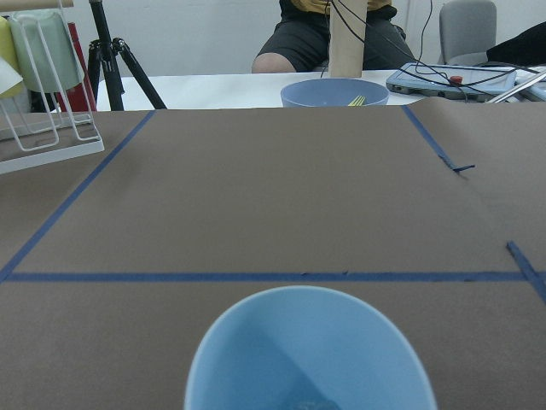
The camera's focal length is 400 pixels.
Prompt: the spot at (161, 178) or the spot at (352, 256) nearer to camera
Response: spot at (352, 256)

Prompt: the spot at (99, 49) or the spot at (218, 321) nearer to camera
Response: spot at (218, 321)

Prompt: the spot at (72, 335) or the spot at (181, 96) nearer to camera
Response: spot at (72, 335)

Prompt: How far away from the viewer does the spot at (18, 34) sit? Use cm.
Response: 46.0

